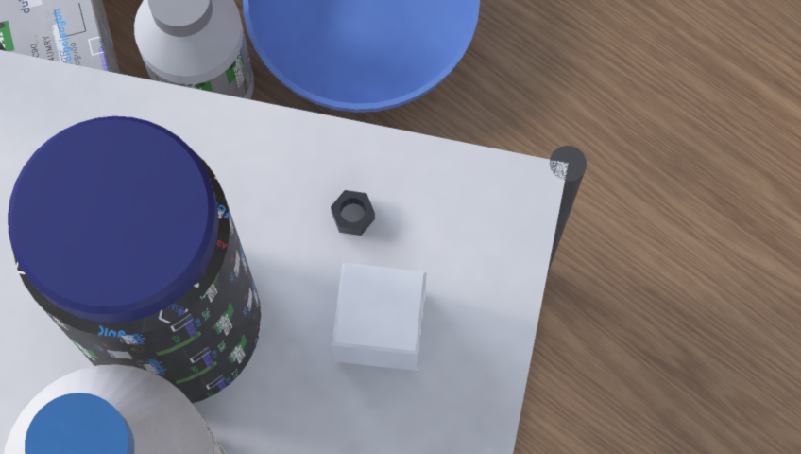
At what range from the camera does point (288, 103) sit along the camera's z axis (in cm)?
87.1

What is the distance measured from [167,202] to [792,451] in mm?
440

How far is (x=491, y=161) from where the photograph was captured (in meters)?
0.663

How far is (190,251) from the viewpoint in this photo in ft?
1.615

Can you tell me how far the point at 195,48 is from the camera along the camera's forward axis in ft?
2.567

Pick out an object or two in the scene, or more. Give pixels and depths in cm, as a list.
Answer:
- block [379,316]: 60.9 cm
- jar [136,253]: 49.2 cm

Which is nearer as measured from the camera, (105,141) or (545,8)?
(105,141)

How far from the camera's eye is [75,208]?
1.627 ft

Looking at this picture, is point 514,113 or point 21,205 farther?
point 514,113

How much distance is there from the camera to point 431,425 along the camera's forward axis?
2.070 ft

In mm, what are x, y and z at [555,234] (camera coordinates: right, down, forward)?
(72, 3, 737)

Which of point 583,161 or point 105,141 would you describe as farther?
point 583,161

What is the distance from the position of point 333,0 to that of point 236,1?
0.180 ft

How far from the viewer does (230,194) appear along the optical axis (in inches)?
25.91

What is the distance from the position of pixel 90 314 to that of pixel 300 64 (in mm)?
396

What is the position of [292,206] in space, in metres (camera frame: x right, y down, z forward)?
(-0.045, -0.008, 0.657)

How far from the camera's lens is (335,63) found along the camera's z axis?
873 millimetres

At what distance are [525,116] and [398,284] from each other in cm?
27.8
